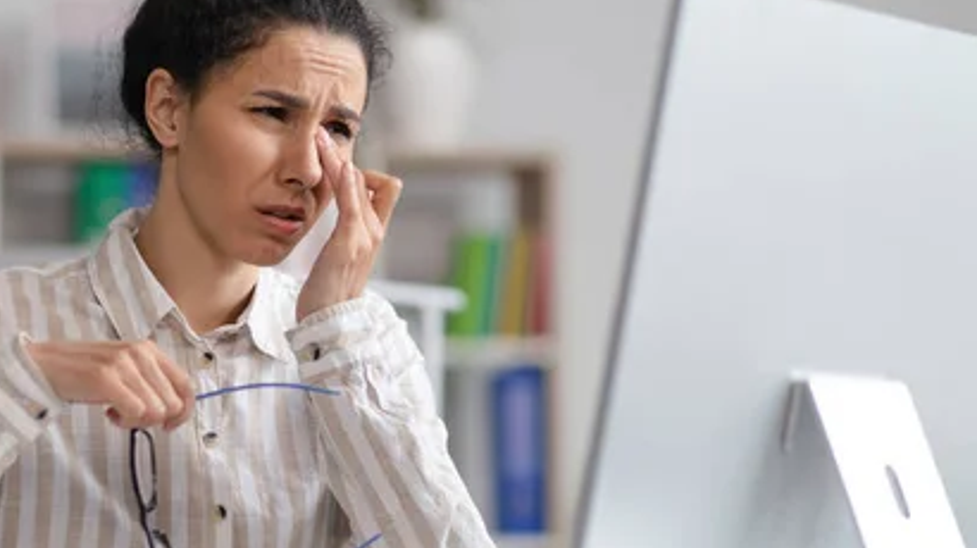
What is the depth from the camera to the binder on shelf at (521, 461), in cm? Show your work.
Edges: (519, 365), (519, 535)
Actual span parallel to the image plane ≈ 25.9 cm
Span in the image = 535 - 365 = 170 px
Focal length ≈ 3940 px
Distance = focal length × actual span / span in the image = 3940 × 25.9 / 170 = 600.3 cm
